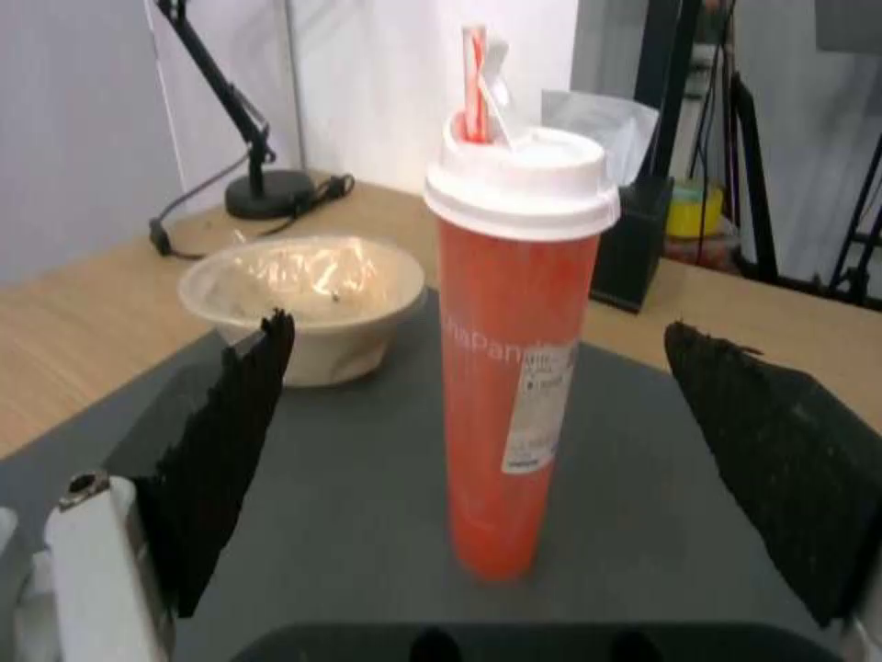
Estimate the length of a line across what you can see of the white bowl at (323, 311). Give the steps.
Actual size ~ 18.2 cm
Edges: (189, 311), (412, 311)
Size in pixels = 412 - 189 = 223 px
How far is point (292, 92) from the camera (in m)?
0.867
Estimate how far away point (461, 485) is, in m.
0.253
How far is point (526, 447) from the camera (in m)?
0.225
